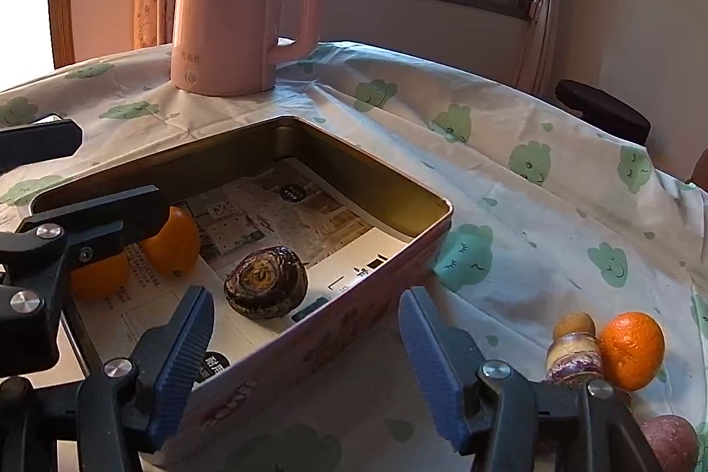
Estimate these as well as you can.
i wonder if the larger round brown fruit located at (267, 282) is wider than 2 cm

yes

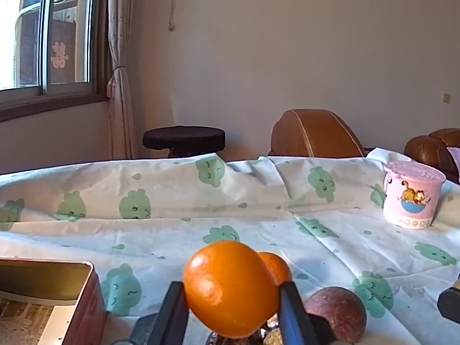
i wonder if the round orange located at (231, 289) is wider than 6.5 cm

no

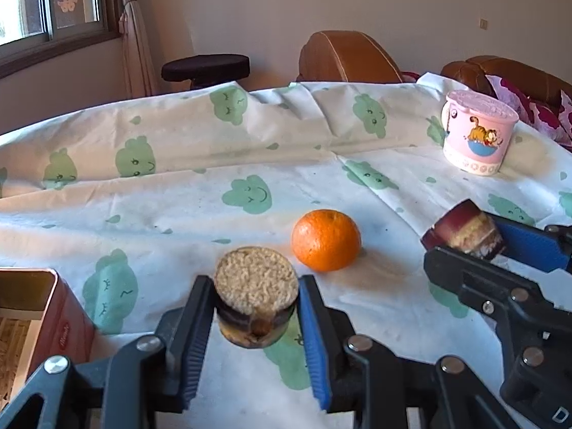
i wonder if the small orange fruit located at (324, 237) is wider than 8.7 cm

no

